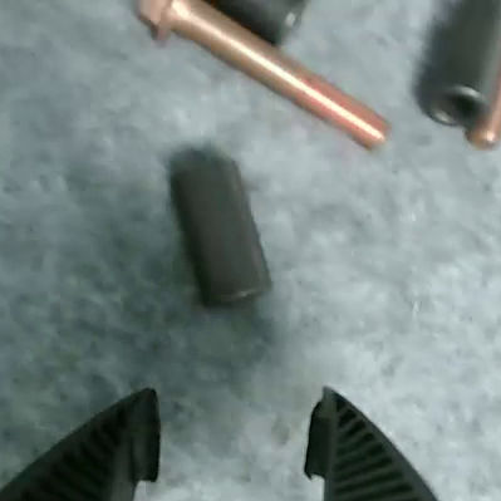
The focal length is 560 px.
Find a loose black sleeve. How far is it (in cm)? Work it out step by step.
Pixel: (219, 226)
Endpoints: (182, 235), (251, 214)
Span in pixels = √((251 − 182)² + (235 − 214)²) = 72 px
Real span ≈ 1.8 cm
Distance from the camera = focal length × real span ÷ span in pixels = 560 × 1.8 ÷ 72 = 14.0 cm
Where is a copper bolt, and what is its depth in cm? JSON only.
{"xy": [259, 57], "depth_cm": 14.6}
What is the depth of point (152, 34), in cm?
14.7
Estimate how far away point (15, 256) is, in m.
0.131
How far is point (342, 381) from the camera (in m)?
0.147
